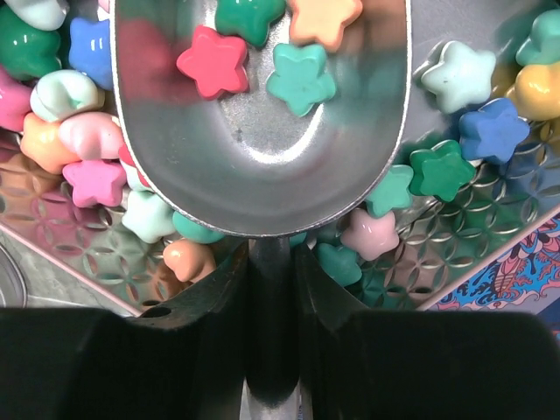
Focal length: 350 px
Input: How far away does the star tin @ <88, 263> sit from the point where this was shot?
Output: 13.3 centimetres.
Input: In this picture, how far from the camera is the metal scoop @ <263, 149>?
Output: 13.0 centimetres.
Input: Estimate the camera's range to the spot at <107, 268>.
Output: 13.6 centimetres.
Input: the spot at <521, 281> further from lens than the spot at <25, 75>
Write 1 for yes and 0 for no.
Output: 1
